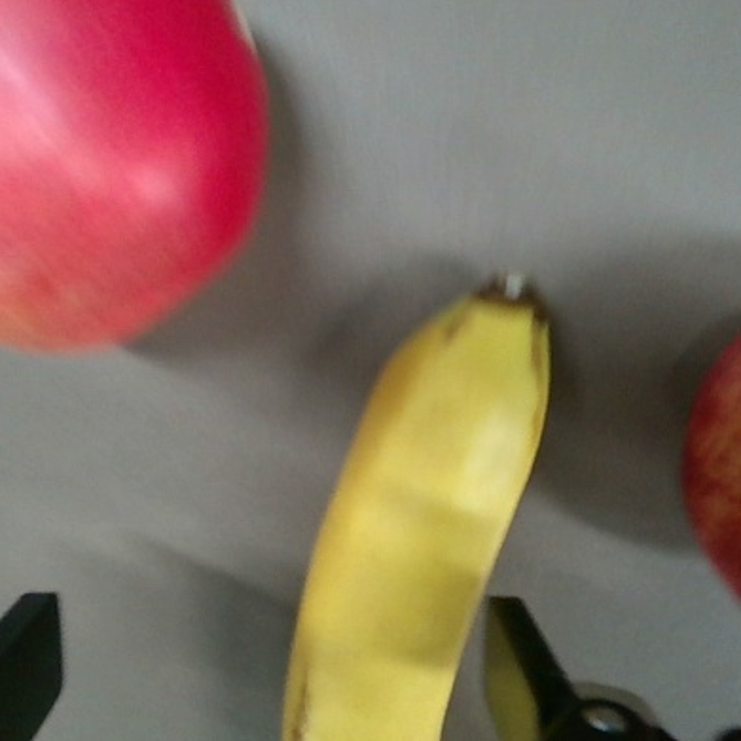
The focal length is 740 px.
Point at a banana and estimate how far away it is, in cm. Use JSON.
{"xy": [436, 467], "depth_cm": 14.2}
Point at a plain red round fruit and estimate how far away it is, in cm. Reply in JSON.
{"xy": [29, 86], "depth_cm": 10.2}
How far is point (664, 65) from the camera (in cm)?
15.9
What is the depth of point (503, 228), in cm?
16.8
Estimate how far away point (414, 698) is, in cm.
14.9
